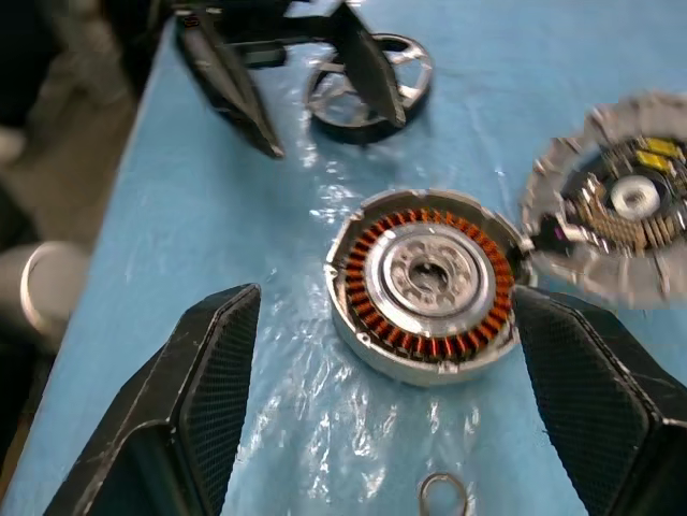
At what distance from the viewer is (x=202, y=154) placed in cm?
26.5

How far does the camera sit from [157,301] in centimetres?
21.1

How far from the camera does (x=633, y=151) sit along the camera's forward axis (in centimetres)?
18.3

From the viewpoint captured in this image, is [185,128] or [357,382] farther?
[185,128]

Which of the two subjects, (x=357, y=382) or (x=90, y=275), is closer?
(x=357, y=382)

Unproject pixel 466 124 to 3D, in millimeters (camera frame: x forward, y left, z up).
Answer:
(282, -86, 93)

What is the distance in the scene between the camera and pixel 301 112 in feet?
0.933

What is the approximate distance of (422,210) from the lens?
0.211m

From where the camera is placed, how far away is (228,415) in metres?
0.077

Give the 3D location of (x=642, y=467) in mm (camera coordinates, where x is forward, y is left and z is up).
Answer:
(60, -43, -29)

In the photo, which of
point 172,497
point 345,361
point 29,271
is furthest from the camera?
point 29,271

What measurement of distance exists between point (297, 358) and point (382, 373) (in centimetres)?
3.9

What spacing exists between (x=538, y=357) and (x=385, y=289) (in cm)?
9.9

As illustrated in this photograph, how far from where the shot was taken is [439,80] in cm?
30.5

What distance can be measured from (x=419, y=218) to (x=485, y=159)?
0.281ft

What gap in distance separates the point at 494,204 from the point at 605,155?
65mm

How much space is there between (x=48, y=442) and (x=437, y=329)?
168 mm

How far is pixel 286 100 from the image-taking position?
0.291 m

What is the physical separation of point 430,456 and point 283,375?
7.0 cm

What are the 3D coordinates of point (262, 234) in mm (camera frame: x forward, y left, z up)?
(232, 41, 16)

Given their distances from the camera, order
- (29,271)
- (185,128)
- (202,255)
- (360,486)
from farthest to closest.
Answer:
(29,271), (185,128), (202,255), (360,486)

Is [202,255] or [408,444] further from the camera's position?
[202,255]

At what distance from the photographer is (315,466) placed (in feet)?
0.555
